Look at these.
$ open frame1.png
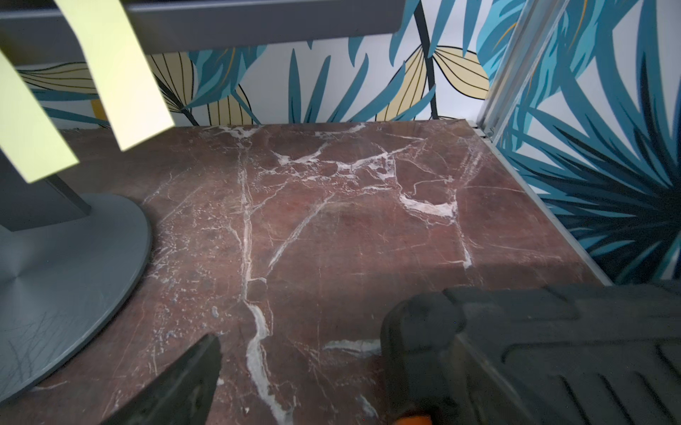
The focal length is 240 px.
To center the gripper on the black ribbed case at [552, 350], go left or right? right
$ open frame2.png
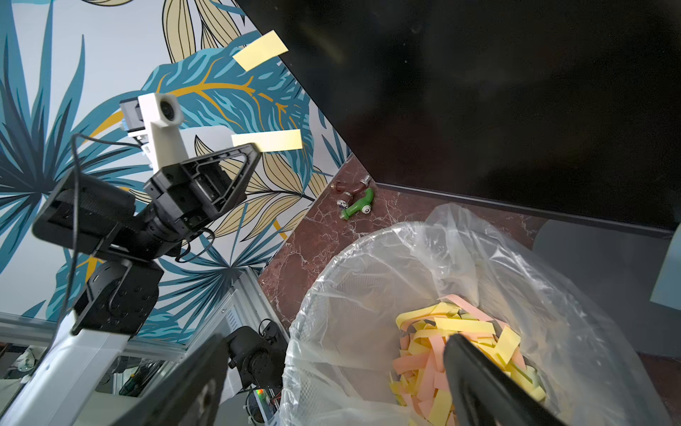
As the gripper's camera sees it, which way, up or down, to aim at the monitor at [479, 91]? up
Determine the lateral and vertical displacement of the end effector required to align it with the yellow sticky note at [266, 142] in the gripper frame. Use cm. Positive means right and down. -7.5, -3.4
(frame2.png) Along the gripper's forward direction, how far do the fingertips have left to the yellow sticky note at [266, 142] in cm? 19.4
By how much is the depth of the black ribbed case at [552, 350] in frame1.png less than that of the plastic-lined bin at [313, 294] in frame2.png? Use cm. 13.8
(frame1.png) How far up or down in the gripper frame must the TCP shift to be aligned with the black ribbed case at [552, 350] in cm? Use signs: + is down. 1.5
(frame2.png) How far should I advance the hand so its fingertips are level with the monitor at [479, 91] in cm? 12.6
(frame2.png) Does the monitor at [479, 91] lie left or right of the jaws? right
